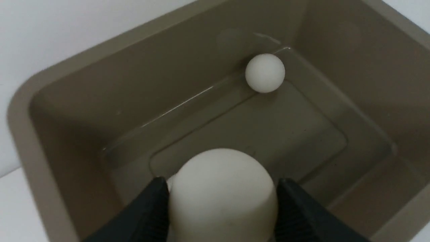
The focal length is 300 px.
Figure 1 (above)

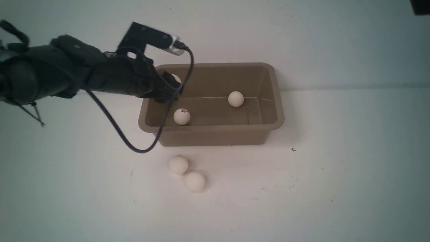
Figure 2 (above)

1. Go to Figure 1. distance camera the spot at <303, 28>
33.6 cm
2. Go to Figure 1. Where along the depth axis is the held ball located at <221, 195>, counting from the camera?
10.1 cm
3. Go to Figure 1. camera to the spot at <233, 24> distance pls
27.9 cm
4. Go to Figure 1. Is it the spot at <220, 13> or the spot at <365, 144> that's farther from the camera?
The spot at <365, 144>
